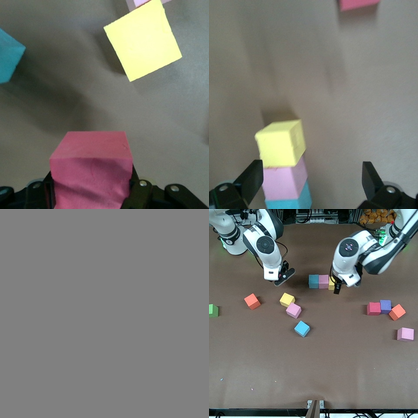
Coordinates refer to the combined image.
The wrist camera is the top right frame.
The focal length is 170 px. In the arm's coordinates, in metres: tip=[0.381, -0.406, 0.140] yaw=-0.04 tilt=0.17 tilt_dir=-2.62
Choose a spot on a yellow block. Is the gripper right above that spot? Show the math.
Yellow block: pixel (281, 143)
Going straight down, the gripper lands at: (329, 126)
Error right in the image ≈ -0.069 m
Error up in the image ≈ -0.011 m
Image right, in the arm's axes = (cos(yaw), sin(yaw)) = (cos(-0.04), sin(-0.04)) = (0.999, -0.040)
Image up, in the arm's axes = (-sin(yaw), cos(yaw)) = (0.040, 0.999)
Move = error right × image right + error up × image up = -0.069 × (0.999, -0.040) + (-0.011) × (0.040, 0.999) = (-0.069, -0.008) m
Goal = tip + move = (0.381, -0.406) + (-0.069, -0.008) = (0.312, -0.414) m
Length of the move = √((-0.069)² + (-0.008)²) = 0.069 m
Lined up (within 0.02 m)? 0.069 ≥ 0.02, so no
